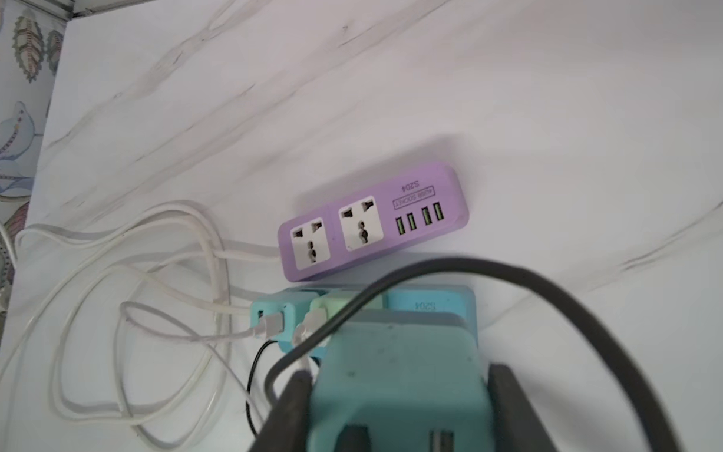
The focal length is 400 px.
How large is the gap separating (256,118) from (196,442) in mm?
302

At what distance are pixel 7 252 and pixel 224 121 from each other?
469 mm

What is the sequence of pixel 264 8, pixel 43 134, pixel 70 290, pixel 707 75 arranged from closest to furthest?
pixel 707 75 < pixel 264 8 < pixel 70 290 < pixel 43 134

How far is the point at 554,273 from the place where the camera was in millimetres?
276

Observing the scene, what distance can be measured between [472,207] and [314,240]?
0.432 feet

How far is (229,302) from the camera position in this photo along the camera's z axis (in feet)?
1.353

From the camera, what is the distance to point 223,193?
428 mm

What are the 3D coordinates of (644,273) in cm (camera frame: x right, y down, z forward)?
(18.6, 2.8, 25.1)

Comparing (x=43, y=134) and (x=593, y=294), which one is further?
(x=43, y=134)

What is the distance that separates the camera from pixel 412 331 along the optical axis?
11.0cm

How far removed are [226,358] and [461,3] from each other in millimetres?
376

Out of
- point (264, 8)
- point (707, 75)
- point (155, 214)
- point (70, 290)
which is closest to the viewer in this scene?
point (707, 75)

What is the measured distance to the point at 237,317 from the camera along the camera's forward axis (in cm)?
40.6

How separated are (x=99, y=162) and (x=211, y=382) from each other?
1.033 ft

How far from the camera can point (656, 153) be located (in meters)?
0.249

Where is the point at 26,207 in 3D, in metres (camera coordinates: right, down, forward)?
(-0.526, -0.032, 0.662)

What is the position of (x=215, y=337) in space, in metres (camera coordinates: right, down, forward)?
(-0.139, 0.097, 0.408)

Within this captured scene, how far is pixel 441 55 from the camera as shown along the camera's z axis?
32.3 cm

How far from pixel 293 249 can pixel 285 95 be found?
153 millimetres

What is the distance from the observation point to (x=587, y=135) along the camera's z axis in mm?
269

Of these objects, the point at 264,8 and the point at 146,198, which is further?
the point at 146,198

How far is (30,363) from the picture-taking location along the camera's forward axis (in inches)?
22.08

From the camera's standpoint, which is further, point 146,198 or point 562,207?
point 146,198
